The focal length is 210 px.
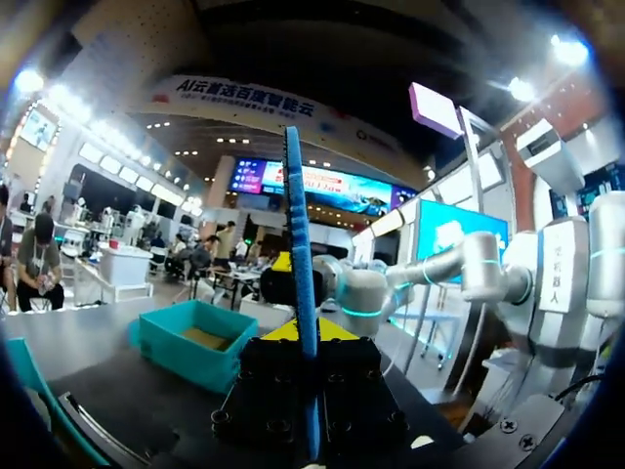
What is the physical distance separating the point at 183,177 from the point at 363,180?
242.94 inches

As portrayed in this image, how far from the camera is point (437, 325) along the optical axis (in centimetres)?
272.2

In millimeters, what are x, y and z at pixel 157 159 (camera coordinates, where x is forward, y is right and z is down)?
(4972, -4952, -2577)

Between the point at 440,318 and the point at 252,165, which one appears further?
the point at 252,165

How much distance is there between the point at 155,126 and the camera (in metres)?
4.23

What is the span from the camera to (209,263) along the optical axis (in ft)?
8.63

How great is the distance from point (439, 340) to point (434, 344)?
198 mm

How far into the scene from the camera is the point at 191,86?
11.898ft

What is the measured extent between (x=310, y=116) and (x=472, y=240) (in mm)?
5120

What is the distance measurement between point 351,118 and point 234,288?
490.0 cm

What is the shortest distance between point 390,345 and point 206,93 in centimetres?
666.3

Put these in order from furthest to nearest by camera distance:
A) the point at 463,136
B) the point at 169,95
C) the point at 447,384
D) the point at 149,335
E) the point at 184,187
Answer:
the point at 184,187, the point at 169,95, the point at 463,136, the point at 447,384, the point at 149,335

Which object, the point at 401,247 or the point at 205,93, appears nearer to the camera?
the point at 205,93

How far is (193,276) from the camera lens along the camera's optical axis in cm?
263.7

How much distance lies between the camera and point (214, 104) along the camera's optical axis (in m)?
3.82

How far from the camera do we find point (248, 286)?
10.018 ft

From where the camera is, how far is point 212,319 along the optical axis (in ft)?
2.51

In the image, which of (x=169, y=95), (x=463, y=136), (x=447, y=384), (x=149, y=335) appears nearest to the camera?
(x=149, y=335)

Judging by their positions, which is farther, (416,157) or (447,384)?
(416,157)

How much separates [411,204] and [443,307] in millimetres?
2608

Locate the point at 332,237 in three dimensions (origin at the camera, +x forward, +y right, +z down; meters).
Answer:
(6.677, 0.705, -0.047)

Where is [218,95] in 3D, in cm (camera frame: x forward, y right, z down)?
(382.2, -228.7, -356.6)

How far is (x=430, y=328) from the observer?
274.1 cm
